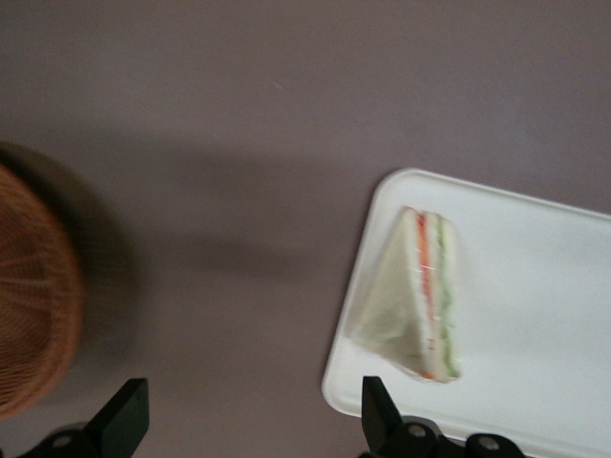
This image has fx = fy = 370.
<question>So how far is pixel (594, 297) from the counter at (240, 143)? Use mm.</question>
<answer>382mm.</answer>
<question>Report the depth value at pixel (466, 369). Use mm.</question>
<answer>392mm.</answer>
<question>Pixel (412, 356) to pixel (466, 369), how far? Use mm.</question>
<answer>95mm.</answer>
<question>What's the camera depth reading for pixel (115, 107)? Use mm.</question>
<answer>348mm.</answer>
